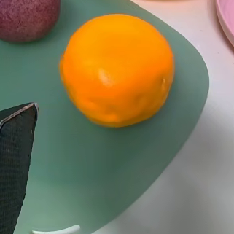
depth reading for the orange seen at x=117, y=69:
0.162m
the orange seen at x=117, y=69 width across:
0.071m
